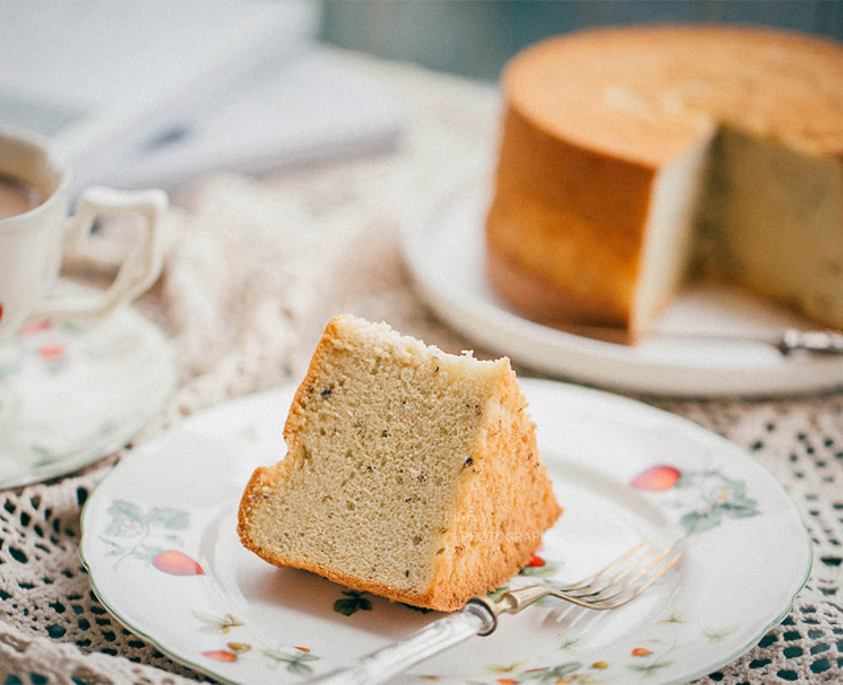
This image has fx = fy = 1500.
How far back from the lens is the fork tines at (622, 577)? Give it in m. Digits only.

0.417

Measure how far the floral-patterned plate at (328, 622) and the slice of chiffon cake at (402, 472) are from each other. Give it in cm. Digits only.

4.5

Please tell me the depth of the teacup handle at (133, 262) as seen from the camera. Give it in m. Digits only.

0.504

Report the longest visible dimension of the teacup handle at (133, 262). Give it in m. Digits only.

0.048

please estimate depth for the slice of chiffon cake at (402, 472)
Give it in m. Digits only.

0.409

